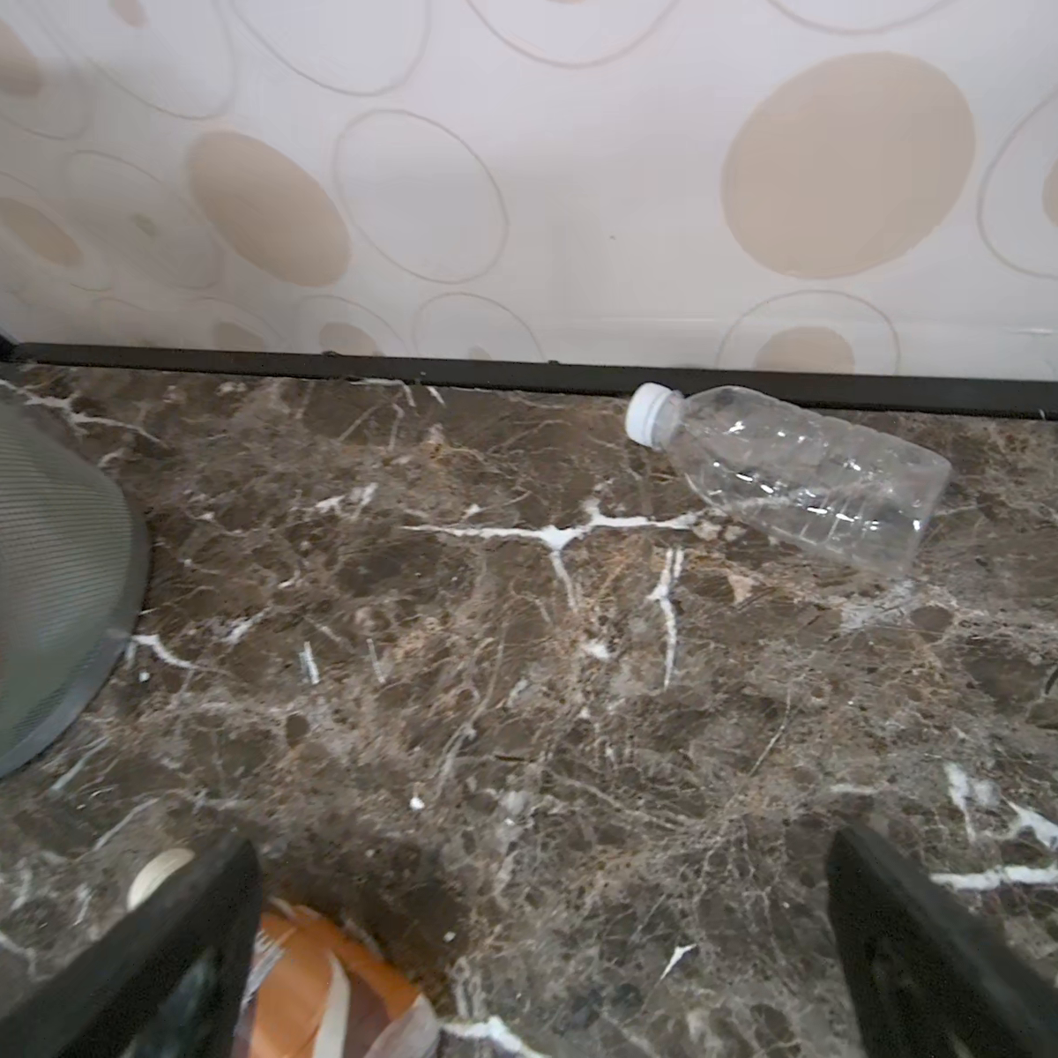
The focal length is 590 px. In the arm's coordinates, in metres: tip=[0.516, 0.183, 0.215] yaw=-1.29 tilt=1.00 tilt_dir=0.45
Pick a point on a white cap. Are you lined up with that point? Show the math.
White cap: at (653, 394)
Where the gripper would land if lowered straight down: (653, 868)
Gap right in the image ≈ 0.026 m
Gap up in the image ≈ 0.215 m
Image right, in the arm's axes = (cos(yaw), sin(yaw)) = (cos(-1.29), sin(-1.29)) = (0.277, -0.961)
Image up, in the arm's axes = (-sin(yaw), cos(yaw)) = (0.961, 0.277)
Move = gap right * image right + gap up * image up = 0.026 * (0.277, -0.961) + 0.215 * (0.961, 0.277) = (0.214, 0.035) m
Goal = tip + move = (0.516, 0.183) + (0.214, 0.035) = (0.730, 0.218) m
Length of the move = sqrt(0.214^2 + 0.035^2) = 0.217 m
Lined up (within 0.02 m)? 0.217 >= 0.02, so no
